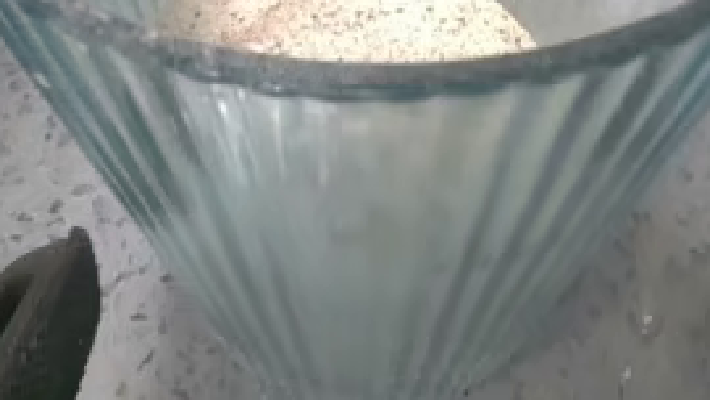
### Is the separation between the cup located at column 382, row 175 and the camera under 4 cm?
no

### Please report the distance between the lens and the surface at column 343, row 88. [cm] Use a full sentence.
The surface at column 343, row 88 lies at roughly 5.4 cm from the camera.

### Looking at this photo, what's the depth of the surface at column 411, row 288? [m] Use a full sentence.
Relative to the camera, the surface at column 411, row 288 sits at a depth of 0.086 m.

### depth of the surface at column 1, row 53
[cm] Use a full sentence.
The distance from the camera to the surface at column 1, row 53 is 19.0 cm.

